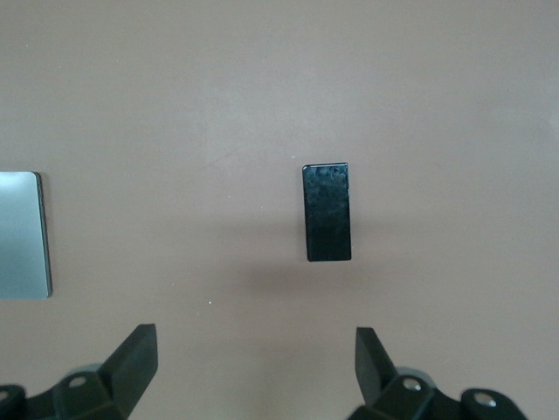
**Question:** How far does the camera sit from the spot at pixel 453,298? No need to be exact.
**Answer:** around 57 cm

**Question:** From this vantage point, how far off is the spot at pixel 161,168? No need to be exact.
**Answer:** around 54 cm

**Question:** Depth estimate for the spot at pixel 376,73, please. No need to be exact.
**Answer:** around 52 cm

